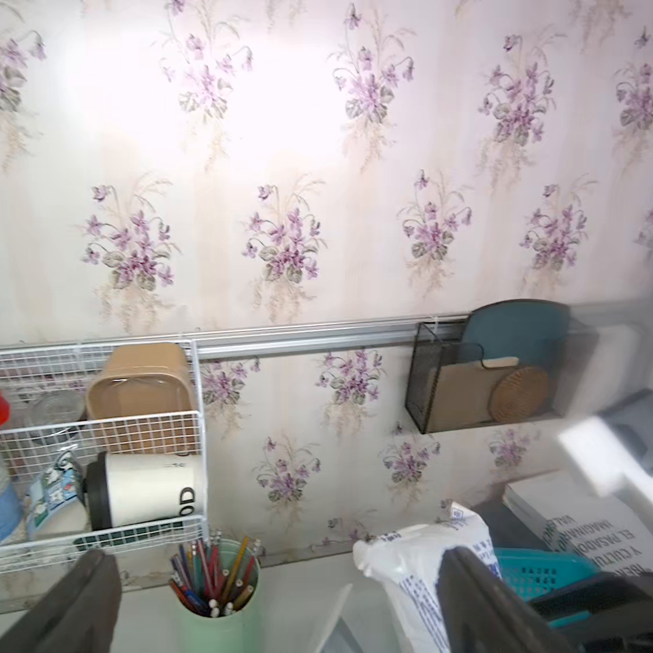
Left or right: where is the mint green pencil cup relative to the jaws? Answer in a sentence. To bring the tool in line with the mint green pencil cup, nudge it left.
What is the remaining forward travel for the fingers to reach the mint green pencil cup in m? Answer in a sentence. The forward distance from the fingertips along the gripper's axis to the mint green pencil cup is 0.184 metres.
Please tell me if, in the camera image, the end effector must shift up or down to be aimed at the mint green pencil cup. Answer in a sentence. Going by the hand-eye camera, the hand must shift toward the mint green pencil cup down.
